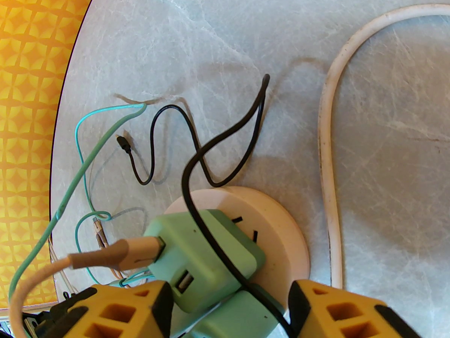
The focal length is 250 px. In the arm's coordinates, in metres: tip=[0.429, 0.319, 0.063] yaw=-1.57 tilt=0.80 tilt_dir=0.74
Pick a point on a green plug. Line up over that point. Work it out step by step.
Green plug: pixel (203, 250)
Spot straight below the gripper: (236, 281)
Offset right in the image ≈ -0.016 m
Offset up in the image ≈ 0.011 m
Image right, in the arm's axes = (cos(yaw), sin(yaw)) = (cos(-1.57), sin(-1.57)) = (0.001, -1.000)
Image up, in the arm's axes = (-sin(yaw), cos(yaw)) = (1.000, 0.001)
Move = offset right * image right + offset up * image up = -0.016 * (0.001, -1.000) + 0.011 * (1.000, 0.001) = (0.011, 0.016) m
New position = tip + move = (0.429, 0.319) + (0.011, 0.016) = (0.440, 0.335) m
Distance to move = sqrt(0.011^2 + 0.016^2) = 0.019 m
Lined up to begin with (within 0.02 m)? 0.019 < 0.02, so yes
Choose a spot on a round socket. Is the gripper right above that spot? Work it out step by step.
Round socket: pixel (278, 223)
Spot straight below the gripper: (236, 281)
Offset right in the image ≈ 0.002 m
Offset up in the image ≈ 0.019 m
Image right, in the arm's axes = (cos(yaw), sin(yaw)) = (cos(-1.57), sin(-1.57)) = (0.001, -1.000)
Image up, in the arm's axes = (-sin(yaw), cos(yaw)) = (1.000, 0.001)
Move = offset right * image right + offset up * image up = 0.002 * (0.001, -1.000) + 0.019 * (1.000, 0.001) = (0.019, -0.002) m
New position = tip + move = (0.429, 0.319) + (0.019, -0.002) = (0.448, 0.317) m
Distance to move = sqrt(0.019^2 + (-0.002)^2) = 0.019 m
Lined up (within 0.02 m)? 0.019 < 0.02, so yes
